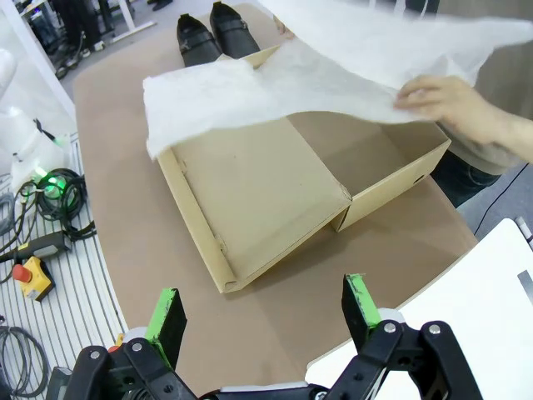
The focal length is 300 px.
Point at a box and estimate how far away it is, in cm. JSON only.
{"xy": [256, 187], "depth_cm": 44.2}
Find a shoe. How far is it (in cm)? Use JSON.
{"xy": [236, 41], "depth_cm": 61.2}
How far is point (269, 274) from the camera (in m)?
0.45
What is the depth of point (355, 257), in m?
0.46
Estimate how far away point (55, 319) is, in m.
0.55
